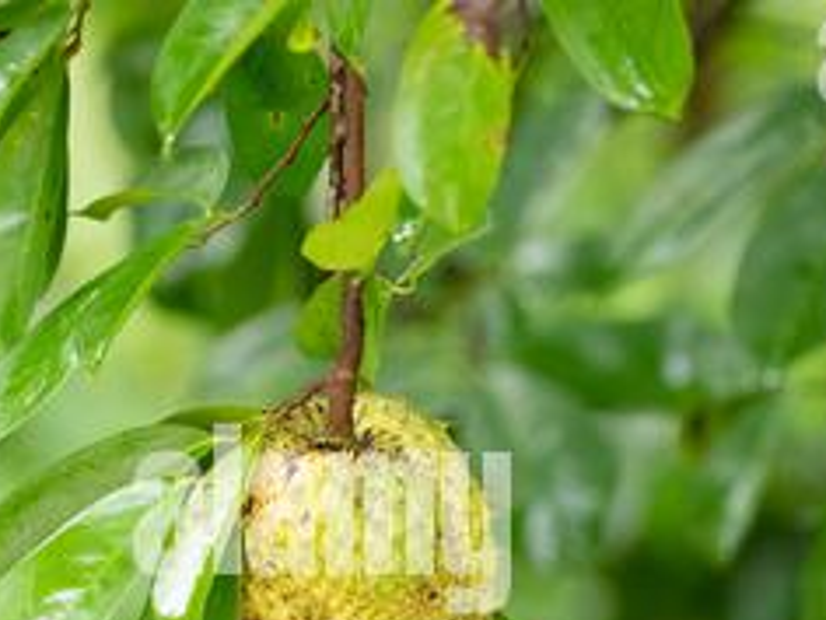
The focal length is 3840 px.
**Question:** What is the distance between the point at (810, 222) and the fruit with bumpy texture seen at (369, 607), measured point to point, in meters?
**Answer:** 0.62

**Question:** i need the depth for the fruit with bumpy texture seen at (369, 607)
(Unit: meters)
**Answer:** 1.36

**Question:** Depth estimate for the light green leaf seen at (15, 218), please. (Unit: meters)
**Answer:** 1.47

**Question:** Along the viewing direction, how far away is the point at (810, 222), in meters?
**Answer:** 1.91

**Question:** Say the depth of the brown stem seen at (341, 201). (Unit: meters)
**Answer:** 1.36

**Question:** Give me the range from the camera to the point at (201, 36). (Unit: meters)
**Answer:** 1.35

